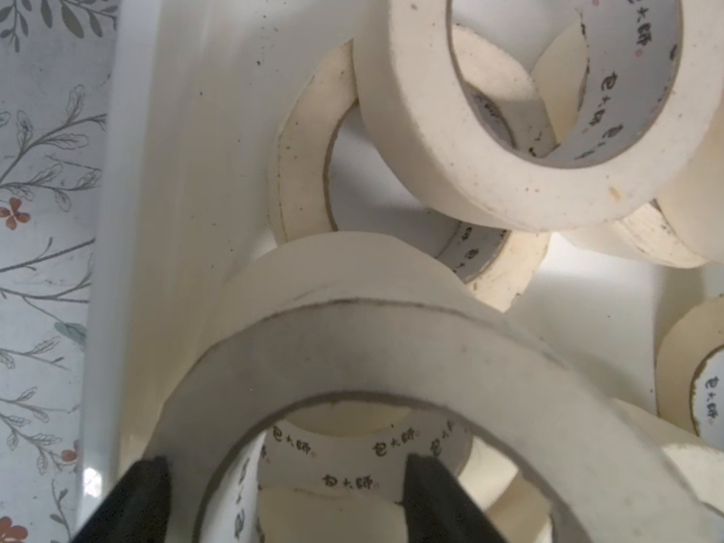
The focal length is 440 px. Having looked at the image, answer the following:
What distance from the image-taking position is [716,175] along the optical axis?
179 millimetres

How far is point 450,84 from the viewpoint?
0.13m

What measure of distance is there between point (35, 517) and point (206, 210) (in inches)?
5.71

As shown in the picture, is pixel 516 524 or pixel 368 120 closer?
pixel 368 120

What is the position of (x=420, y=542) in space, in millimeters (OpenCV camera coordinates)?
(10, 49, 94)

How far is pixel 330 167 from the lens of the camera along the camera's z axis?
0.649ft

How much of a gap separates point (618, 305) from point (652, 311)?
20 millimetres

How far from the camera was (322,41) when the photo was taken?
0.19 meters

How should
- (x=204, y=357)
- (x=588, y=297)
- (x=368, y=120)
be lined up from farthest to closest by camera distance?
1. (x=588, y=297)
2. (x=368, y=120)
3. (x=204, y=357)

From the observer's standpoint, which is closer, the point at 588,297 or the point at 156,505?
the point at 156,505

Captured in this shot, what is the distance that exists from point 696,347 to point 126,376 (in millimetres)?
249

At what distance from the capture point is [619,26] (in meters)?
0.17

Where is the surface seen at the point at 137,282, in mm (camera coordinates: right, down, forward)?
(-56, 3, 102)

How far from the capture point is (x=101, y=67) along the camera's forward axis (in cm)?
16.3

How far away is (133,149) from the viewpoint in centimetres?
9.3

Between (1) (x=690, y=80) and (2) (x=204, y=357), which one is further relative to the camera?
(1) (x=690, y=80)

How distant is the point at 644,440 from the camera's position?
7.9 cm

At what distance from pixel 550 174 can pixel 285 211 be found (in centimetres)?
8.6

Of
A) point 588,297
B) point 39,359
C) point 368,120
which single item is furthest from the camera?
point 588,297

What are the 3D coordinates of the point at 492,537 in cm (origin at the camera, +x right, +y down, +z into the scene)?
(1.9, 3.9, 7.8)

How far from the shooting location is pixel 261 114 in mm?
185

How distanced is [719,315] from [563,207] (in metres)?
0.12
